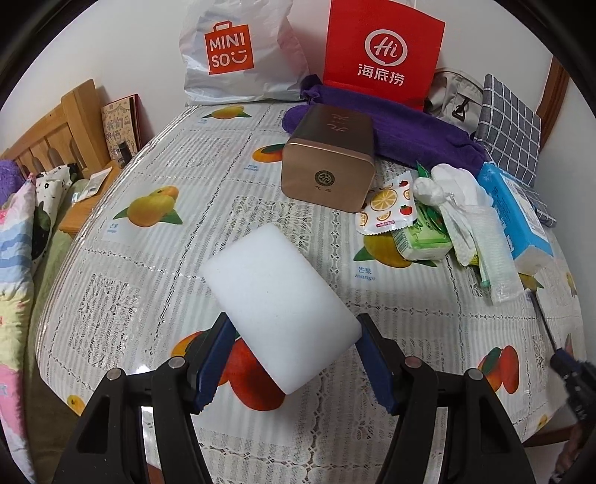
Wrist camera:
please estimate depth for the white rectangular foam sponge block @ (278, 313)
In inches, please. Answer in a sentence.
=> The estimated depth of the white rectangular foam sponge block @ (278, 313) from the camera is 4.0 in.
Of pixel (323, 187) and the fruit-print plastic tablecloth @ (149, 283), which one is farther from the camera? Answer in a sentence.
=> Measured from the camera, the farther of the fruit-print plastic tablecloth @ (149, 283) and pixel (323, 187) is pixel (323, 187).
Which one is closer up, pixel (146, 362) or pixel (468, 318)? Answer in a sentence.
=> Of pixel (146, 362) and pixel (468, 318), the camera is closer to pixel (146, 362).
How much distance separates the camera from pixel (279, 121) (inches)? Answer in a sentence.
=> In this image, the depth of pixel (279, 121) is roughly 12.7 in.
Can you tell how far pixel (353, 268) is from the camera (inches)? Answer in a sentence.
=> The camera is separated from pixel (353, 268) by 7.2 in.
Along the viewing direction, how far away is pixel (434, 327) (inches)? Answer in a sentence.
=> Along the camera's viewing axis, pixel (434, 327) is 6.2 in out.
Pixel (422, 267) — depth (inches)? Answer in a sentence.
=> The estimated depth of pixel (422, 267) from the camera is 7.5 in.
